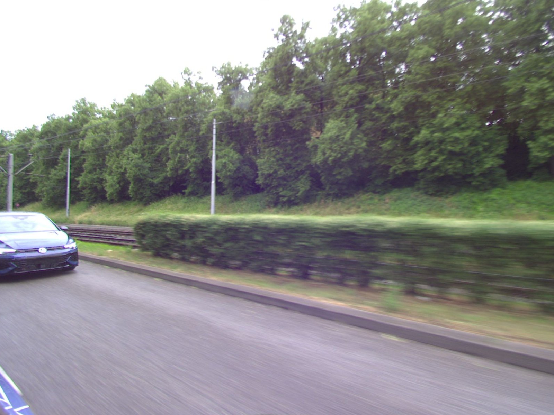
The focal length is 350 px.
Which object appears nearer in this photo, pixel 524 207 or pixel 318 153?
pixel 524 207

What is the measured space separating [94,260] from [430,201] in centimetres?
2264

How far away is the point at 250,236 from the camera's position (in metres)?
7.65

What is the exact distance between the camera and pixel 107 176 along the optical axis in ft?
150

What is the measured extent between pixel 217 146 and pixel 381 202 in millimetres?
18540

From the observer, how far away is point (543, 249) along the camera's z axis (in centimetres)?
456

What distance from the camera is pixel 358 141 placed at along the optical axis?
27.3m

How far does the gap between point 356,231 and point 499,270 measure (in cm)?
213

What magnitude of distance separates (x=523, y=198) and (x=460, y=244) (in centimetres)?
2154

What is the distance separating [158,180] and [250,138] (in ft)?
44.7

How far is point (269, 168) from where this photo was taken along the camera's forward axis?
31.8 metres

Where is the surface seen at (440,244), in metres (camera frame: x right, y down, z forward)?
(2.46, 0.55, 5.29)

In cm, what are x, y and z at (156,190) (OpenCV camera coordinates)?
(-1555, -213, 4405)

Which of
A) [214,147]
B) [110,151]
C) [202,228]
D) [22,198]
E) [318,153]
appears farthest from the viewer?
[22,198]

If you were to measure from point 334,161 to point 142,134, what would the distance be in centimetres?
2868

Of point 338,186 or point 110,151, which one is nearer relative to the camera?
point 338,186

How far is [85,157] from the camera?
170ft

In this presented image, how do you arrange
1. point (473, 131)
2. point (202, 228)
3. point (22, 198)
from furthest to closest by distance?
point (22, 198) > point (473, 131) > point (202, 228)

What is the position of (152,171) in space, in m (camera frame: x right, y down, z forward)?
(-16.19, -4.53, 44.35)

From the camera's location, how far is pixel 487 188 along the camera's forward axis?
977 inches

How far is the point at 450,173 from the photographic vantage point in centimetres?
2416

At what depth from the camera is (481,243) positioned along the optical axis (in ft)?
16.0
